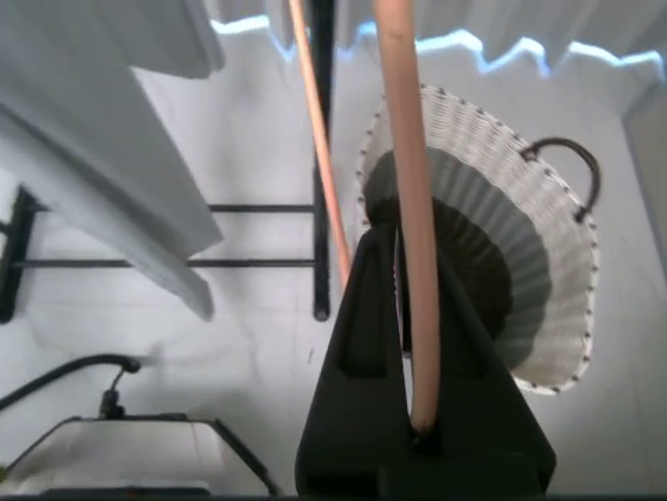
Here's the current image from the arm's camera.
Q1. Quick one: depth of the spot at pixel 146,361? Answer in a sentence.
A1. The estimated depth of the spot at pixel 146,361 from the camera is 1.042 meters.

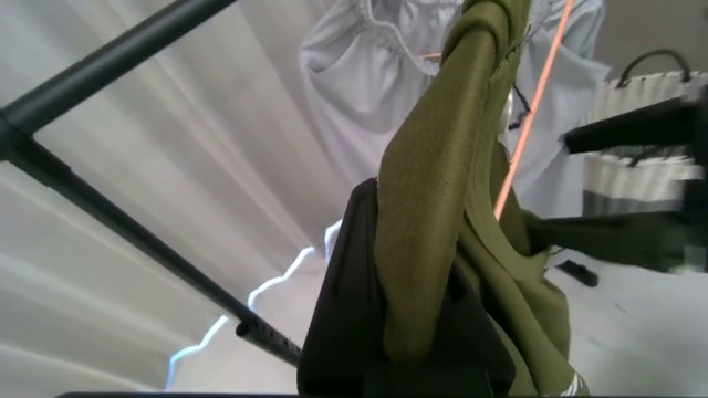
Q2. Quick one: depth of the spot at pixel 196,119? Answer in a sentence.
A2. The estimated depth of the spot at pixel 196,119 from the camera is 0.999 meters.

